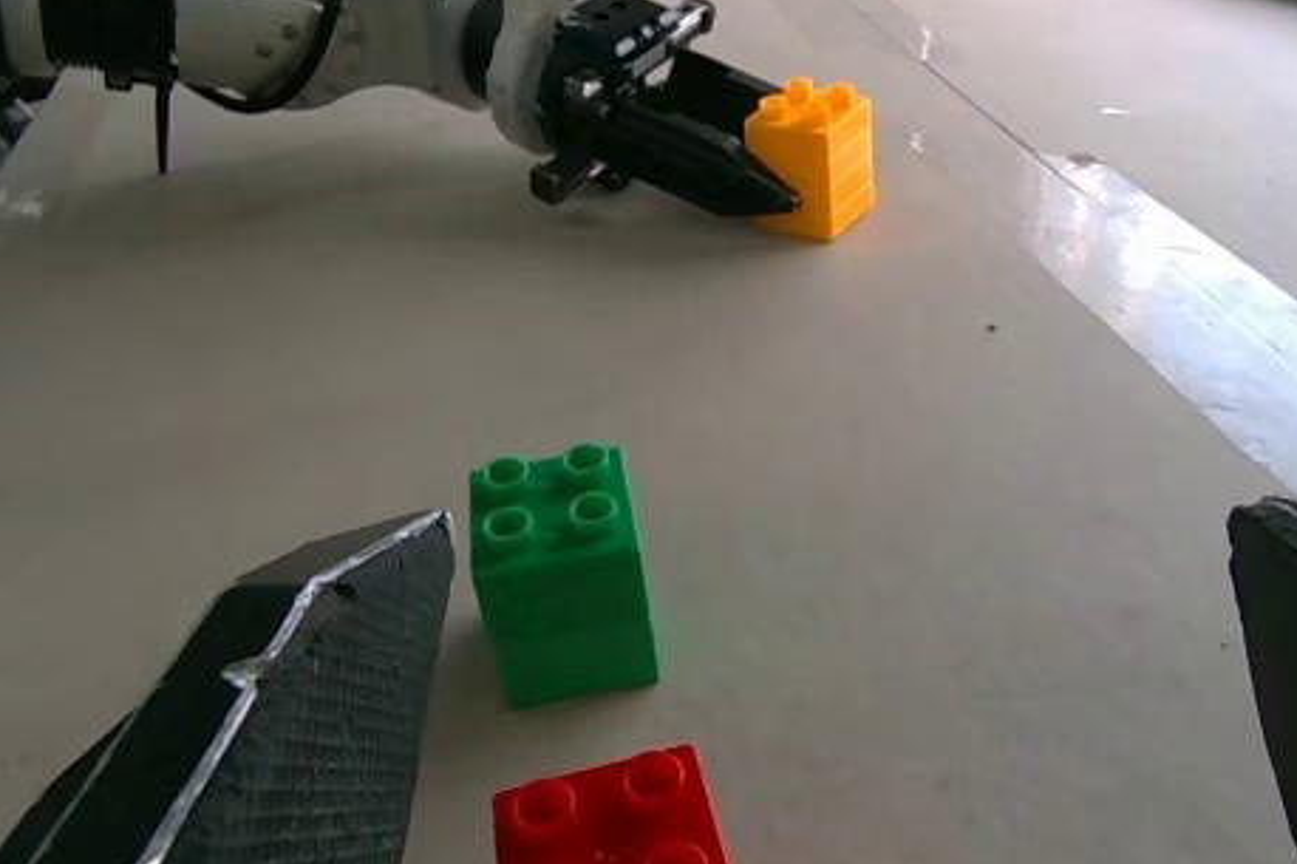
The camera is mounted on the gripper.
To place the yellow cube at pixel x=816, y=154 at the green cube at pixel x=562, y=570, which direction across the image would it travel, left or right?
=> Left.
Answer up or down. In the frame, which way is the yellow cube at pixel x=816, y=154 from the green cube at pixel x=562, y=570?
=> Up.
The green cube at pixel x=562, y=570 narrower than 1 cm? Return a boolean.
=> False
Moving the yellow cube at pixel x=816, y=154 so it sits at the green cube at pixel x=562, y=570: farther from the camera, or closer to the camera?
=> Closer.
